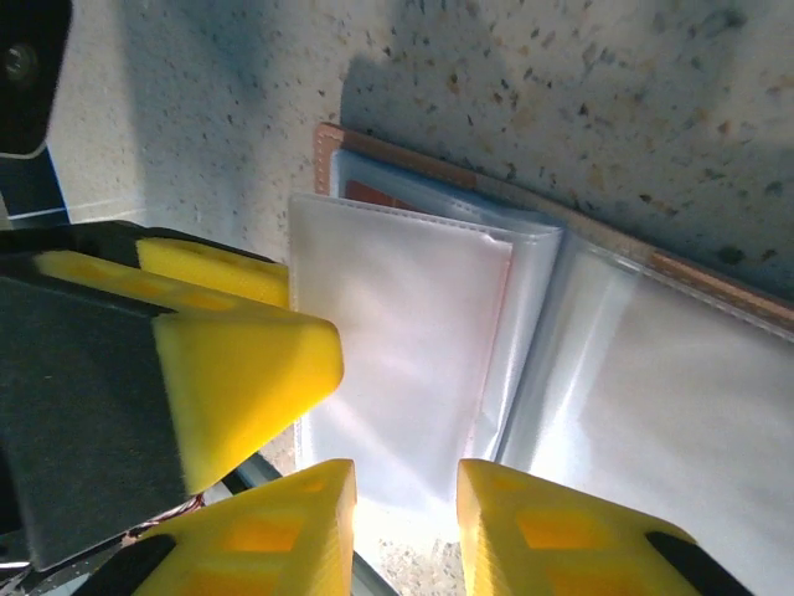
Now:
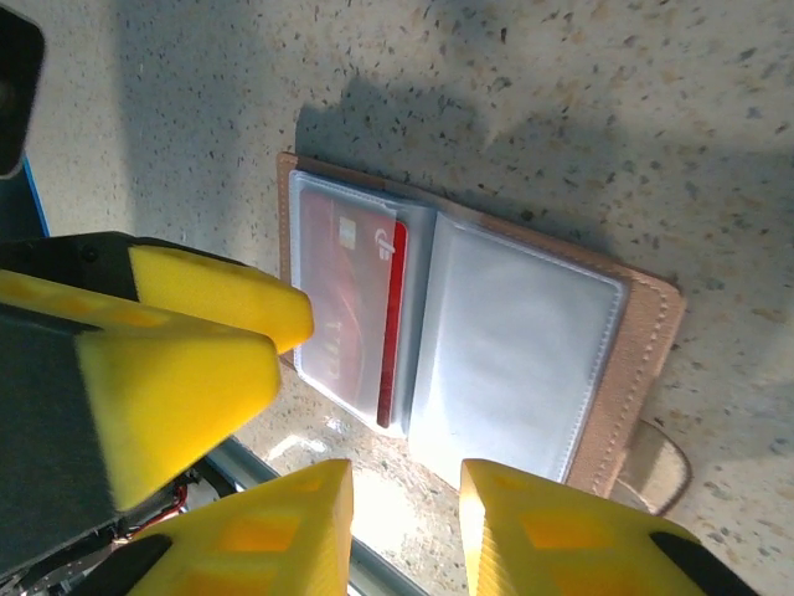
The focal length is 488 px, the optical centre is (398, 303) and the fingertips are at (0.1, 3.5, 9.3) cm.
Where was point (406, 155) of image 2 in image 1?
[514, 139]
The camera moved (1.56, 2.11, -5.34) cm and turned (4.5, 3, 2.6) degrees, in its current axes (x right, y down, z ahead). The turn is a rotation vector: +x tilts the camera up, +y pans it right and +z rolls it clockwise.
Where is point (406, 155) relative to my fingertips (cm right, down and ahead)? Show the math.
Same point in image 1: (514, 139)
Lens distortion: small
Without the rotation = (514, 139) rotated by (-4.5, -3, -2.6) degrees = (479, 178)
Parallax in x = 479 - 406 = 73 px
Pixels from centre = 479 - 398 = 81 px
Depth = (focal length * move right - pixels from centre * move ahead) / parallax = (488 * 1.56 - 81 * (-5.34)) / 73 = (761.28 - (-432.54)) / 73 = 1193.82 / 73 = 16.4 cm
Right of the camera = (x - centre x) * depth / focal length = (406 - 398) * 16.4 / 488 = 0.3 cm
Down from the camera = (y - centre y) * depth / focal length = (155 - 303) * 16.4 / 488 = -5.0 cm
From the fingertips = (right, down, depth) - fingertips = (0.3, -5.0, 16.4) - (0.1, 3.5, 9.3) = (0.2, -8.5, 7.1) cm
If I closed now, would that point be between the fingertips? no
